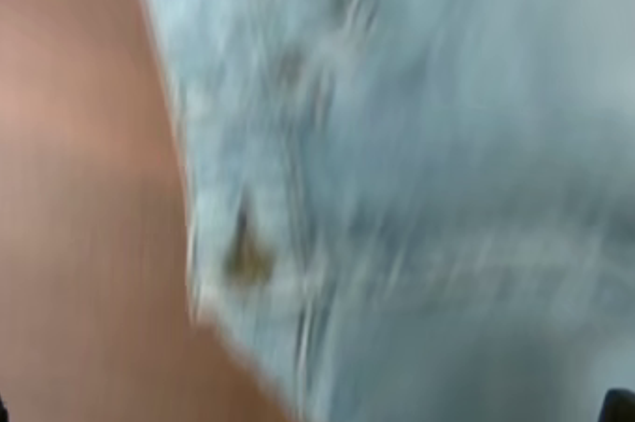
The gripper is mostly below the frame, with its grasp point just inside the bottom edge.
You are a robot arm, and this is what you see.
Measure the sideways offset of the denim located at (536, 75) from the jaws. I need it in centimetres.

Right: 10.3 cm

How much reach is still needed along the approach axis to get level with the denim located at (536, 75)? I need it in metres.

About 0.195 m

